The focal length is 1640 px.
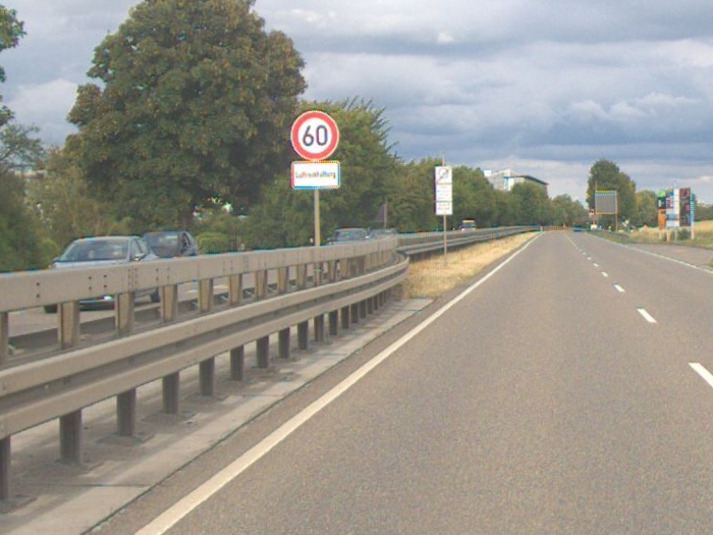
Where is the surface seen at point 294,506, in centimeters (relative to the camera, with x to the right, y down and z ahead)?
(-32, 122, 903)

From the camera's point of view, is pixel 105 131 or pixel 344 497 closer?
pixel 344 497

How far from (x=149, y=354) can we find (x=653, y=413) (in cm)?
443

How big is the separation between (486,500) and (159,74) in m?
74.2

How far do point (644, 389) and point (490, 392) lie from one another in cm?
147

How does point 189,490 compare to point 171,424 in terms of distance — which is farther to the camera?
point 171,424

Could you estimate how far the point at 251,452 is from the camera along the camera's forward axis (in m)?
11.1

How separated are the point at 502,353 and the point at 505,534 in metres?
11.4

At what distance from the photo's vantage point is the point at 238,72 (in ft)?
268

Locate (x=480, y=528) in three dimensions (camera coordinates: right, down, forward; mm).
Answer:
(619, 1239, 8245)

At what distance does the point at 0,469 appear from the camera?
9.32 m

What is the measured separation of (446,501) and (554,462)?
1608 mm

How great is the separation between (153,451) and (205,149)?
69.8 m

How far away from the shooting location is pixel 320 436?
11982mm

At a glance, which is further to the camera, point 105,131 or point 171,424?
point 105,131

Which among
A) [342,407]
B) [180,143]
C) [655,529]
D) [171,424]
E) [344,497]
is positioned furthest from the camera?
[180,143]

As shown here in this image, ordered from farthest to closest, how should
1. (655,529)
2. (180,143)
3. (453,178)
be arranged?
(180,143)
(453,178)
(655,529)

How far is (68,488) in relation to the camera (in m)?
9.80

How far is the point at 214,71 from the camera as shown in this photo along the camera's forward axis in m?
81.5

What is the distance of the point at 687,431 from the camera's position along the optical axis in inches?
473

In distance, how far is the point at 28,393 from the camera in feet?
28.0

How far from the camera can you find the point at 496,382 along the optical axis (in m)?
15.9

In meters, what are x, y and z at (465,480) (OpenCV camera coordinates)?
(0.64, 1.20, 9.76)
